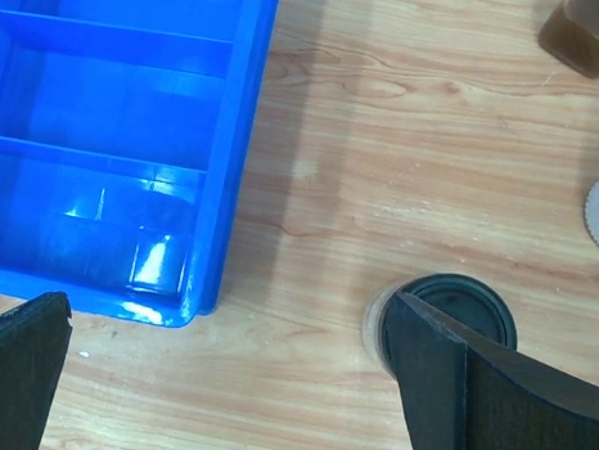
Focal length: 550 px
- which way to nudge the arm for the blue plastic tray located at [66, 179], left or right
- Hmm, left.
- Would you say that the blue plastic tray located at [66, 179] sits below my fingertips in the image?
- No.
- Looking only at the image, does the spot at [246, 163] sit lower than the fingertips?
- No.
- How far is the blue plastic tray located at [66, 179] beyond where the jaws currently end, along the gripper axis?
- The blue plastic tray located at [66, 179] is 20.7 centimetres ahead.
